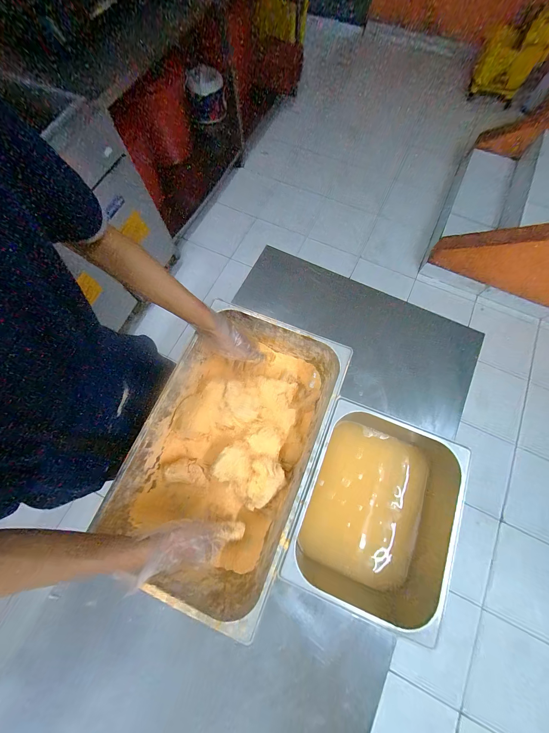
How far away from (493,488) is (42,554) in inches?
64.92

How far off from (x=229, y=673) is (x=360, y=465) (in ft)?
1.63

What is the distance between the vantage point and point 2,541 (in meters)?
0.34

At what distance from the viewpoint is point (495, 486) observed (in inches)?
48.39

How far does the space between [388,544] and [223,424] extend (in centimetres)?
40.5

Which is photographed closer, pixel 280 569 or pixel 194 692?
pixel 280 569

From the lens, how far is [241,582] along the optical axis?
20.31 inches

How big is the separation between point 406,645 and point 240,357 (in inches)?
66.63

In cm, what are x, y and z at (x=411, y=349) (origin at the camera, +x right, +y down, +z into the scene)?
(34.4, -4.2, 65.1)

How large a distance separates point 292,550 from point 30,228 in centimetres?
64.1

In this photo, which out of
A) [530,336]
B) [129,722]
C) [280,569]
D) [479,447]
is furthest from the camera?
[479,447]

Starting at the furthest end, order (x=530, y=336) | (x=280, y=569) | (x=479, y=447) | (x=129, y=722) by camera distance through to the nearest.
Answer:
(x=479, y=447) → (x=530, y=336) → (x=129, y=722) → (x=280, y=569)

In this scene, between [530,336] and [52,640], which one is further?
[530,336]

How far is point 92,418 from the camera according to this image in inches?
19.77

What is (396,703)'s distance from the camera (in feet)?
4.08

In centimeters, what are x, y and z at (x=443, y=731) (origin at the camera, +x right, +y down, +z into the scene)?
(75.2, 162.3, 115.0)

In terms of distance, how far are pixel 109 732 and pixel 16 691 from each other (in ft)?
0.68

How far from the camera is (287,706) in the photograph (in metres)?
0.50

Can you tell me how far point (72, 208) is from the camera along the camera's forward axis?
1.202ft

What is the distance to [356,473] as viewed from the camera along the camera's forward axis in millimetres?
552

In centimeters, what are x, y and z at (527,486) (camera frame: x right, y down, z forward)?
(113.4, 53.7, 115.6)

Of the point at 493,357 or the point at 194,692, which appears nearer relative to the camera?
the point at 194,692

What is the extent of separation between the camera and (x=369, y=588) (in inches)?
19.04
